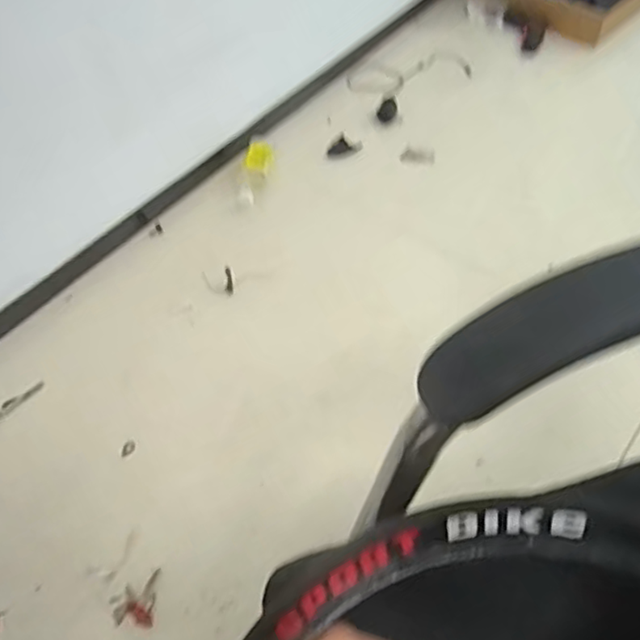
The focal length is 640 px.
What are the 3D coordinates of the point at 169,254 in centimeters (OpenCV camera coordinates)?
(-28.0, -12.1, 119.4)

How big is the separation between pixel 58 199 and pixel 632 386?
3.056ft

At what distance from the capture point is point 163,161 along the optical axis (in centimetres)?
119.4

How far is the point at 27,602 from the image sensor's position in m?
0.847

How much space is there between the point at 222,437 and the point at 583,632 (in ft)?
2.154

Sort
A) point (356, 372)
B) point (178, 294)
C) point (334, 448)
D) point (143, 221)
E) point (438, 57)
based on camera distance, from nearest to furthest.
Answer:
point (334, 448)
point (356, 372)
point (178, 294)
point (143, 221)
point (438, 57)

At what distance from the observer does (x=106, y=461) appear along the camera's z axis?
37.95 inches

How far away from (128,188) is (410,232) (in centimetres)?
52.3

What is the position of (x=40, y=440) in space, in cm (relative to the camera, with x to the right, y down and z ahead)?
(-43.1, 18.6, 98.8)

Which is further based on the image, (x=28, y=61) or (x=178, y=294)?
(x=178, y=294)

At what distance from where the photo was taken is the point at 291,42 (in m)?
1.386

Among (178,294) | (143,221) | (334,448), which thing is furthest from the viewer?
(143,221)

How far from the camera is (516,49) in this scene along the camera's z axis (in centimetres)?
157.5

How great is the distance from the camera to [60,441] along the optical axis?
0.987 m

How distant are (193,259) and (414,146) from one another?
21.38 inches

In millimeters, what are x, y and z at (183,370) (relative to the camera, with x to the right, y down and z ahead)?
(-225, 83, 1053)

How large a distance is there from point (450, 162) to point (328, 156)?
0.259 metres

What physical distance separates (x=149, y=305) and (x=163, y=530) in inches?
15.78

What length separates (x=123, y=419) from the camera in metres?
1.003

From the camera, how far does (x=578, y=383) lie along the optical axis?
1.036m

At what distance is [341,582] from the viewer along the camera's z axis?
38.5 centimetres

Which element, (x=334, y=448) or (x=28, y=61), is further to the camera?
(x=334, y=448)
